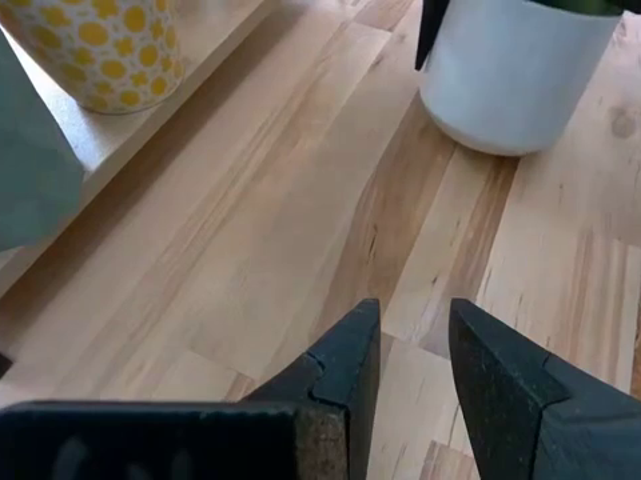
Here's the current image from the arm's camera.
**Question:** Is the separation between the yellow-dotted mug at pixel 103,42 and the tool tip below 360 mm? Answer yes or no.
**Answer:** yes

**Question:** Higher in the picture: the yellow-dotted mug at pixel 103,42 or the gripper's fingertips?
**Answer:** the yellow-dotted mug at pixel 103,42

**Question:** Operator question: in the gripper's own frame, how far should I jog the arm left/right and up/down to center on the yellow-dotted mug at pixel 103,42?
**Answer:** 139 mm left, 76 mm up

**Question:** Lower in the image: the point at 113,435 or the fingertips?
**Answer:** the point at 113,435

